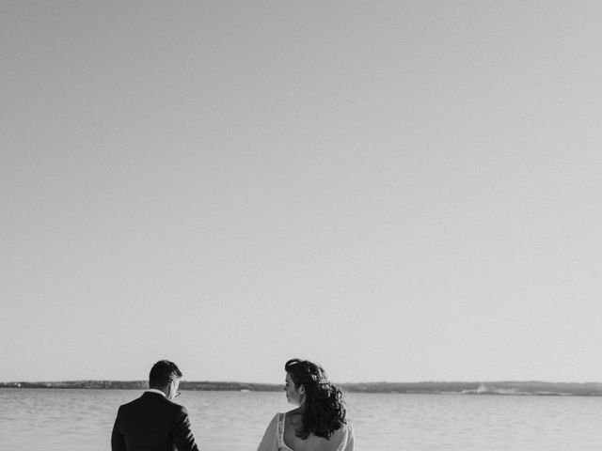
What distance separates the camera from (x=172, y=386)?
232 inches

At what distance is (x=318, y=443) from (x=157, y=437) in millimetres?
1411

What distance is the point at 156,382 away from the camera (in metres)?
5.83

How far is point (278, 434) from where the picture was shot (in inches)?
188

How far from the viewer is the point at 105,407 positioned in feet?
192

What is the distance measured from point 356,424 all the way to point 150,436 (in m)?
37.5

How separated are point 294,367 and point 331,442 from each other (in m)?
0.49

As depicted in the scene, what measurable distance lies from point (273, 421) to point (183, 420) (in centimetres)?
117

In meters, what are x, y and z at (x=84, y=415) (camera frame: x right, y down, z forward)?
(-11.52, 10.12, 43.53)

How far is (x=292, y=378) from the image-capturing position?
4801 millimetres

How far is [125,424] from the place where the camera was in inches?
225

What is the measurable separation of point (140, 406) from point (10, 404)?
2357 inches

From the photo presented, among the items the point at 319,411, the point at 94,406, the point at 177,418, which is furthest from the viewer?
the point at 94,406

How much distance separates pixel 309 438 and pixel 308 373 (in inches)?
15.2

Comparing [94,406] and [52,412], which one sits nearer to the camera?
[52,412]

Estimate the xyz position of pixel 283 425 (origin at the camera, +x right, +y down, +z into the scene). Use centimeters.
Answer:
(-10, 117, 479)

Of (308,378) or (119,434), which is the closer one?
(308,378)

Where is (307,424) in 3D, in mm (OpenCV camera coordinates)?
(35, 1152, 4742)

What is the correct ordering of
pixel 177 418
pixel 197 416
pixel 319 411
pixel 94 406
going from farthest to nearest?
pixel 94 406 > pixel 197 416 > pixel 177 418 > pixel 319 411

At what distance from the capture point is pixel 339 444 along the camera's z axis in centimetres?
481

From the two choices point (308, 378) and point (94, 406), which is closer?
point (308, 378)

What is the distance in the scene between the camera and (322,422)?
187 inches

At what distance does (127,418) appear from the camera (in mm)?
5715
